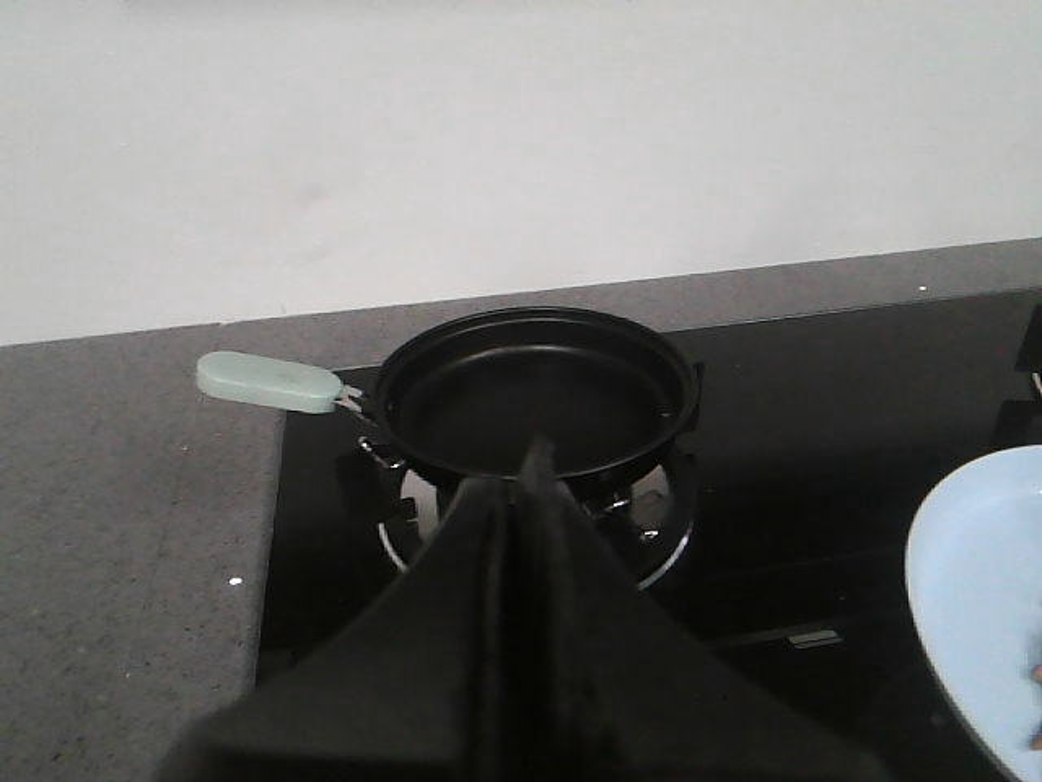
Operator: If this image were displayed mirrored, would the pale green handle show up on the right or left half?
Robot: right
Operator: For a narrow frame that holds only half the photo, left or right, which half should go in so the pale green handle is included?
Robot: left
